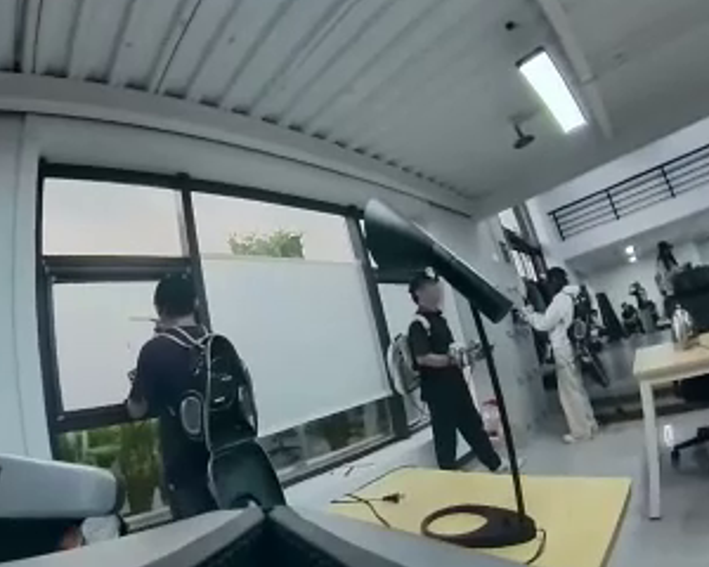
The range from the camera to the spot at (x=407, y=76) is 2.48 meters.
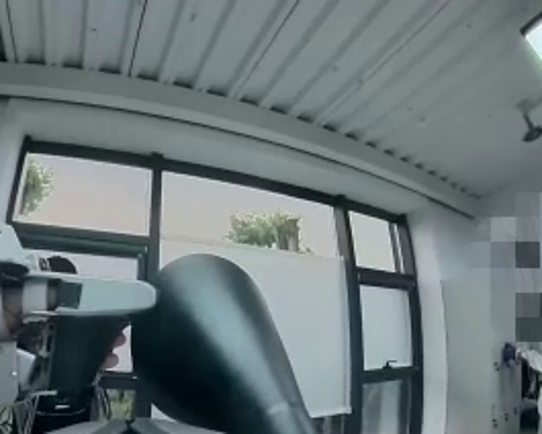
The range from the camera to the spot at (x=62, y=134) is 1.75 meters.
